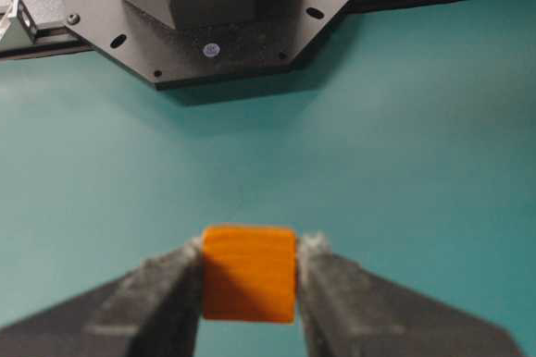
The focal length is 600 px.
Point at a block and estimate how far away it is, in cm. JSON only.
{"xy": [250, 276], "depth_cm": 14.7}
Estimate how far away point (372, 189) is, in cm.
31.6
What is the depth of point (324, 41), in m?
0.359
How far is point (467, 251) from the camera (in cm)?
29.7
